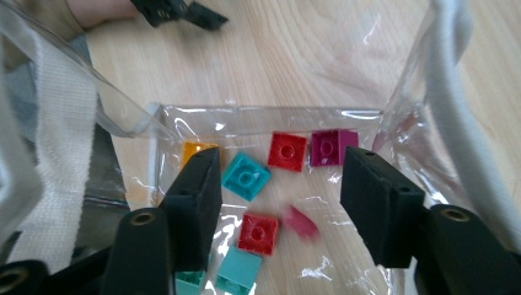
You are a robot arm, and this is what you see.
Operator: Please work out how wide the teal brick @ 246,176 is. Answer in a sentence.
Robot: For the teal brick @ 246,176, the width is 0.036 m.
Operator: Please compute the straight-line distance between the teal brick @ 246,176 and the red brick @ 286,151. Answer in a sentence.
Robot: A straight line from the teal brick @ 246,176 to the red brick @ 286,151 would be 0.044 m long.
Operator: Not the pixel distance, the real one: how far is the magenta brick @ 333,146 from the small pinkish-red brick @ 301,221? Answer in a sentence.
Robot: The vector from the magenta brick @ 333,146 to the small pinkish-red brick @ 301,221 has a length of 0.077 m.
